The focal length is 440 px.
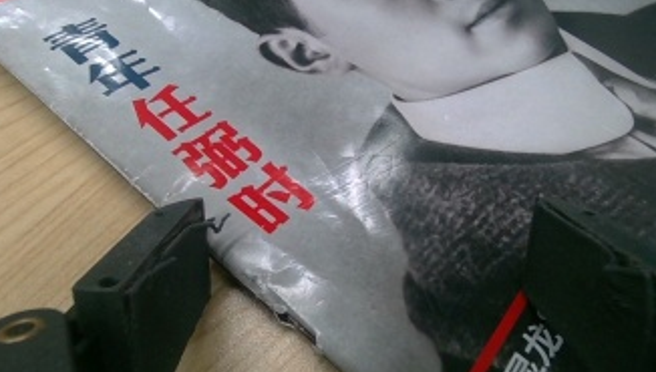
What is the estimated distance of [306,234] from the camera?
105 mm

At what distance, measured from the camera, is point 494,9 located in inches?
5.94

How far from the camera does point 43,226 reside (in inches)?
4.23

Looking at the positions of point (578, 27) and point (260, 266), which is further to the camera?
point (578, 27)

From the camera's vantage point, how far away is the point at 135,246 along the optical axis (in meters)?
0.070

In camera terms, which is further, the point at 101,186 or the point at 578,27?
the point at 578,27

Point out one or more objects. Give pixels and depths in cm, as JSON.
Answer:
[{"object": "cover", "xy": [417, 161], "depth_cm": 11.8}]

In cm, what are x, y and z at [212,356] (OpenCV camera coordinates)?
(-2.5, 3.7, 9.3)

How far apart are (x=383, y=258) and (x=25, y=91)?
0.117 meters

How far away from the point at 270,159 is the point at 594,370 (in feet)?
0.272

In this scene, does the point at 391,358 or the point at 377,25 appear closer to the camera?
the point at 391,358

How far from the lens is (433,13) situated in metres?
0.148

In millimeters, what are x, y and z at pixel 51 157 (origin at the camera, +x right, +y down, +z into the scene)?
(-76, -8, 118)

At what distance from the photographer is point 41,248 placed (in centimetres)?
10.5

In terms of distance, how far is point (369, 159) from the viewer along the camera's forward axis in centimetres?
11.7

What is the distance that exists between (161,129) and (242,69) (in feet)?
0.102

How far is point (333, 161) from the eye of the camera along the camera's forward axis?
11.6cm
